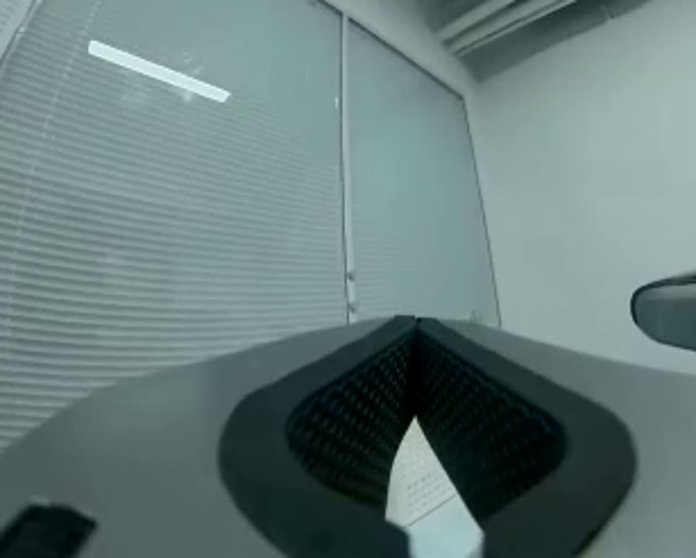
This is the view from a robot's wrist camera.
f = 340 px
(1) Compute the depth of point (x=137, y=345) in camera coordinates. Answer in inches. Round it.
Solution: 30 inches
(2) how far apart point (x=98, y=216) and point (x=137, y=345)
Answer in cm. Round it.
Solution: 30 centimeters
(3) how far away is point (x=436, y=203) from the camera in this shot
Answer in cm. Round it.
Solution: 157 centimeters
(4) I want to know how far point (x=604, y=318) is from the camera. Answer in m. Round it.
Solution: 1.49 meters
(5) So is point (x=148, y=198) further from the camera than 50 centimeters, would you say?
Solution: yep
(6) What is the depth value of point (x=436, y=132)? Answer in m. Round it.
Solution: 1.65 meters
